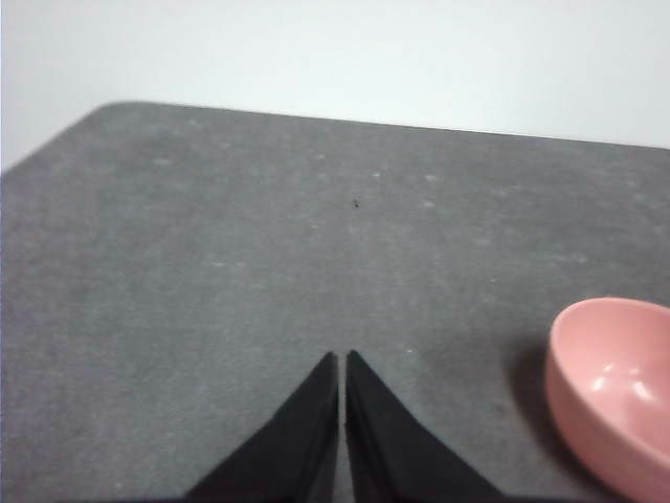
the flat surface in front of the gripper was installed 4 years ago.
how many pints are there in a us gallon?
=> there are 8 pints in a us gallon.
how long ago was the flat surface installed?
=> 4 years ago
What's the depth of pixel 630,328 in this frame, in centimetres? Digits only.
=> 28.7
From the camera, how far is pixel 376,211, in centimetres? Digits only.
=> 48.3
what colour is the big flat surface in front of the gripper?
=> dark grey
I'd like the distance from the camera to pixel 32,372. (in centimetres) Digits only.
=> 27.1
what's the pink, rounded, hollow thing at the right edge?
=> a pink bowl
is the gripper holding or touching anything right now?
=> no, the gripper isn't holding anything.
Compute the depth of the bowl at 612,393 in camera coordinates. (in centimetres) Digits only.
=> 28.7
